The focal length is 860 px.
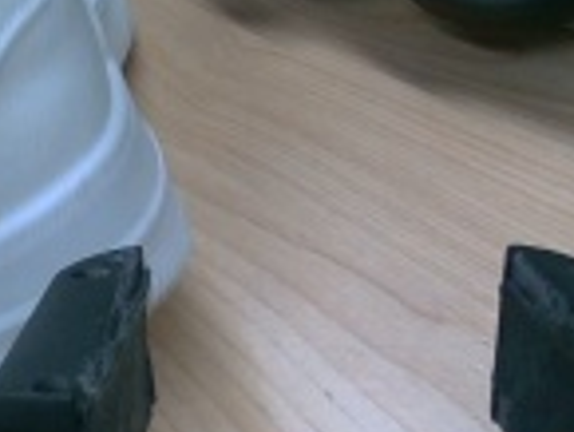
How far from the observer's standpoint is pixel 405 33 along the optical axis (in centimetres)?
30.6

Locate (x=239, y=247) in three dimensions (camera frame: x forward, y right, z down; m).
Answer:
(0.257, -0.014, 0.010)

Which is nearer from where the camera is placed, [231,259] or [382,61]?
[231,259]

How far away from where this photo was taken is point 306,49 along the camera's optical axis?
31.4 cm

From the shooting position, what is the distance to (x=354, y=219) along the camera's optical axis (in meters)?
0.254

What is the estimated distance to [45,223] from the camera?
0.584 feet

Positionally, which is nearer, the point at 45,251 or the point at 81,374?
the point at 81,374

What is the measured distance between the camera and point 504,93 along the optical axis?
0.273 meters

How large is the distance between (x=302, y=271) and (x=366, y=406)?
48mm

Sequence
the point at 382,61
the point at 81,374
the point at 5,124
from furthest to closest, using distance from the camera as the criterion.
the point at 382,61 → the point at 5,124 → the point at 81,374

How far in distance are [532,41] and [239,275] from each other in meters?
0.124

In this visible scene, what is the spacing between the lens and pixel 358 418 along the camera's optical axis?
209 mm

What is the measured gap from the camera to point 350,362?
22.0cm

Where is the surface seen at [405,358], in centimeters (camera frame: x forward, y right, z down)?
(21.7, 3.0, 3.6)

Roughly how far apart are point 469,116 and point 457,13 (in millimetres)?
31

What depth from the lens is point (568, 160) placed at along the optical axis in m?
0.248

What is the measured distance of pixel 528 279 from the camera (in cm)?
9.5

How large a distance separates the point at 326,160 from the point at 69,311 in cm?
19.4

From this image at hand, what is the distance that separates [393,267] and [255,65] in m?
0.112

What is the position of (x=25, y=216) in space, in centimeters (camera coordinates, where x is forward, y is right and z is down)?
(17.5, -5.4, 0.0)

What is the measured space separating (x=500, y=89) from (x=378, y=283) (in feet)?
0.267

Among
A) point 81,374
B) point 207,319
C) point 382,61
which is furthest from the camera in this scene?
point 382,61
